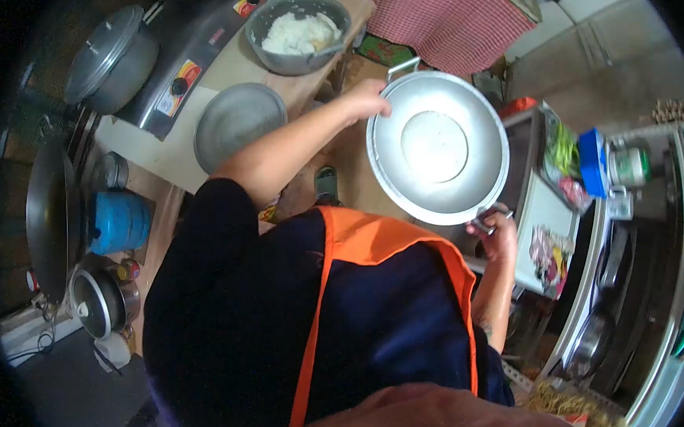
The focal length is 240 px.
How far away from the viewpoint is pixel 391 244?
0.281 meters

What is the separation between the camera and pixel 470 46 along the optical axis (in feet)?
3.024

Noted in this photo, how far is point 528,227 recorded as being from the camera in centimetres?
53.5

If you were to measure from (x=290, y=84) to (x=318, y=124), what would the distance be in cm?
38.8

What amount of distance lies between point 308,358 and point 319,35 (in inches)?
30.06

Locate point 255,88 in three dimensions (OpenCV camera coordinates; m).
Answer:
(-0.232, -0.331, 0.552)

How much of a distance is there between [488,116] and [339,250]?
1.220ft

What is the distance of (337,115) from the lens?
0.326 metres

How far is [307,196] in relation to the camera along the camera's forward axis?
121.8 centimetres

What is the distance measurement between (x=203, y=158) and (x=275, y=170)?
16.25 inches

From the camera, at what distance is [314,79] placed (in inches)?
24.33

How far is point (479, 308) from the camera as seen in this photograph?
0.354 metres

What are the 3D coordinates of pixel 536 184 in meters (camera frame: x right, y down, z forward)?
(0.565, -0.094, 0.537)

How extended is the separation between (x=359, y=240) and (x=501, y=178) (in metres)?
0.312

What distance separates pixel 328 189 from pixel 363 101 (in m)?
0.881

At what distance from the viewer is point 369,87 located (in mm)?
335

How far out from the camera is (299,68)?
0.569 metres

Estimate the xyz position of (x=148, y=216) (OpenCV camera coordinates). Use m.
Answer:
(-0.666, 0.000, 0.635)
